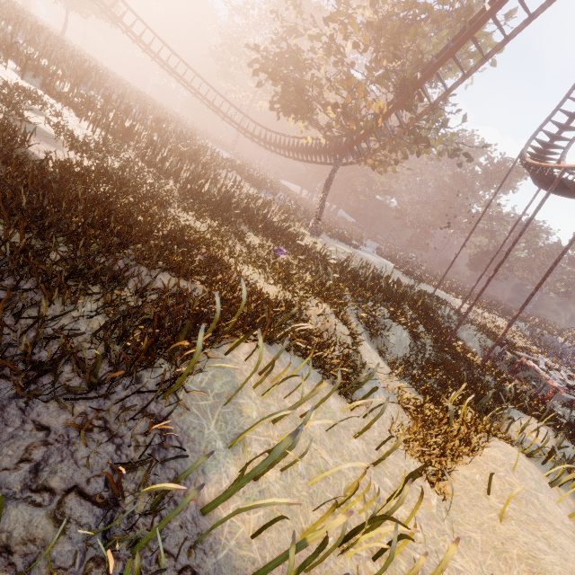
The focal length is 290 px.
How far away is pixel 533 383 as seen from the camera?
13.2 meters

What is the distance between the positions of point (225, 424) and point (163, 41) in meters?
37.0

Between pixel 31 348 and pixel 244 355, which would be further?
pixel 244 355

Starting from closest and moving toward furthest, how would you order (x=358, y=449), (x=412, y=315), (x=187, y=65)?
1. (x=358, y=449)
2. (x=412, y=315)
3. (x=187, y=65)

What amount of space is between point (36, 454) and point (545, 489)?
9.73 m

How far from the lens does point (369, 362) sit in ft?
30.3

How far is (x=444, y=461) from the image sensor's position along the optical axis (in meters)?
6.94

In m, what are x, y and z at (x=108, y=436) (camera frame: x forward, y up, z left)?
(2.55, -1.32, 1.59)

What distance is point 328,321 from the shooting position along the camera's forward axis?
28.1 feet

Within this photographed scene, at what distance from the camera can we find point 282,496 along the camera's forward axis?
3473 millimetres

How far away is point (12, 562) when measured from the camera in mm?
1684

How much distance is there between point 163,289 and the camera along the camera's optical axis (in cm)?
523

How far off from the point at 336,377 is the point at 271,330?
251 cm

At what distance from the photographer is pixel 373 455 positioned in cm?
593

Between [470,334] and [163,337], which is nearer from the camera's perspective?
[163,337]

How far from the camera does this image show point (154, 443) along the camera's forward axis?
275 cm

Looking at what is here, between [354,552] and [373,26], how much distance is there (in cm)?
2257

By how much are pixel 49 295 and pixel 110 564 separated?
282 cm

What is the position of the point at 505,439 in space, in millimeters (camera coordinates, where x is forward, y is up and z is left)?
(8266, -4378, -6264)

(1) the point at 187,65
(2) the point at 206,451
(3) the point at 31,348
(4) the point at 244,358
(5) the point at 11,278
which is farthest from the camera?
(1) the point at 187,65

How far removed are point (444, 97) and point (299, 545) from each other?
19.7 m

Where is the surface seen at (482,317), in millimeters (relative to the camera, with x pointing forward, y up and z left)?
(27969, -2928, -19010)

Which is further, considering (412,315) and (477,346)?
(477,346)
